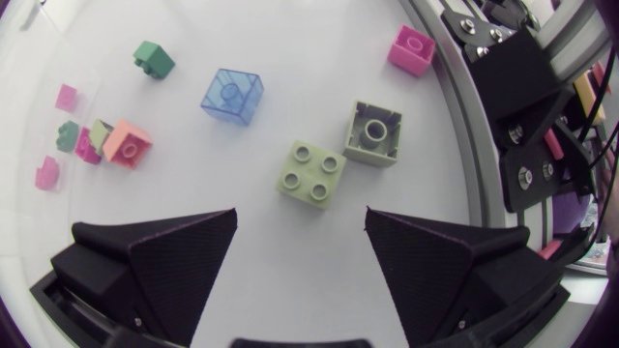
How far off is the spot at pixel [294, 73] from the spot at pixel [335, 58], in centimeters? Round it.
Approximately 4 centimeters
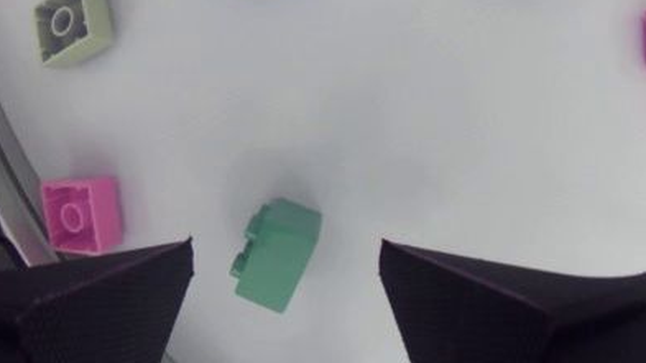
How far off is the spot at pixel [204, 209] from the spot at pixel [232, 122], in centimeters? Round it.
Approximately 4 centimeters
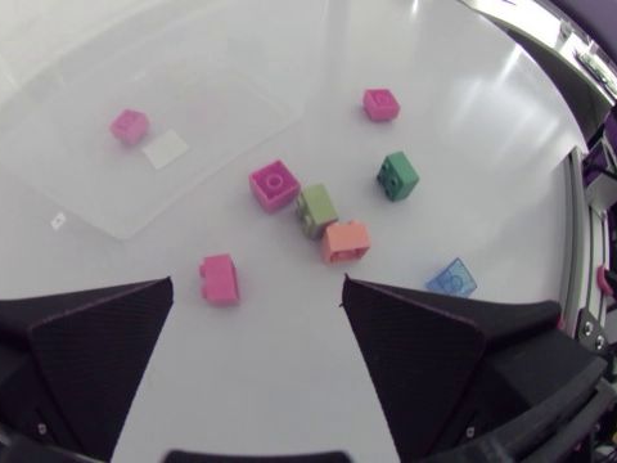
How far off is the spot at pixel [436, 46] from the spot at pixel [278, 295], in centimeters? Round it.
Approximately 48 centimeters
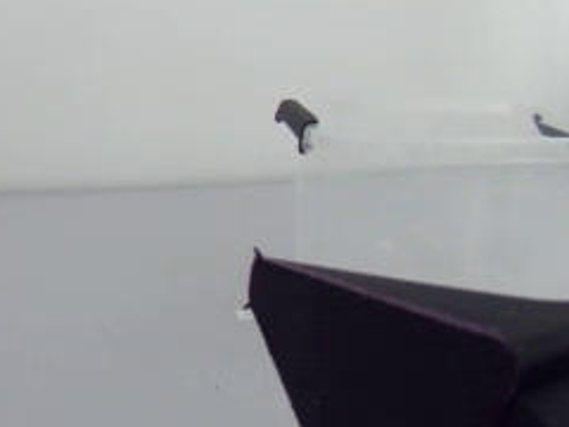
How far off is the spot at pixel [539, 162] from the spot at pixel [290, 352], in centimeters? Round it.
Approximately 33 centimeters
